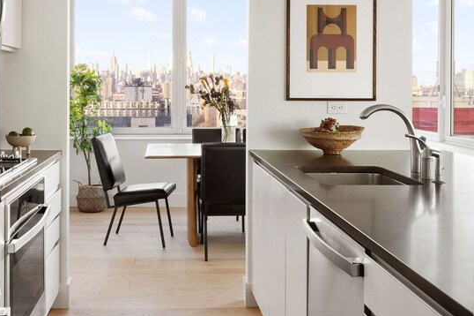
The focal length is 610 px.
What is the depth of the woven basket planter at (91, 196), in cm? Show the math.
Endpoints: (76, 199), (106, 199)
Real size ≈ 30.1 cm
Size in pixels = 106 − 76 = 30 px
Depth = focal length × real size ÷ size in pixels = 610 × 30.1 ÷ 30 = 612.0 cm
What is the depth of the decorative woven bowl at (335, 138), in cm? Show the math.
Endpoints: (300, 134), (364, 129)
Real size ≈ 34.5 cm
Size in pixels = √((364 − 300)² + (134 − 129)²) = 64 px
Depth = focal length × real size ÷ size in pixels = 610 × 34.5 ÷ 64 = 328.8 cm
